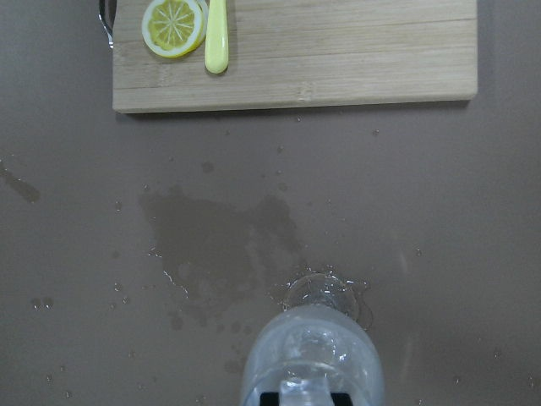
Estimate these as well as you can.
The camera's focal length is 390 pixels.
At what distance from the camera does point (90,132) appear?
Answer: 39.9 cm
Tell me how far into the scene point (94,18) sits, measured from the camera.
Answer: 39.9 cm
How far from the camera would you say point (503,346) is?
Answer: 33.7 cm
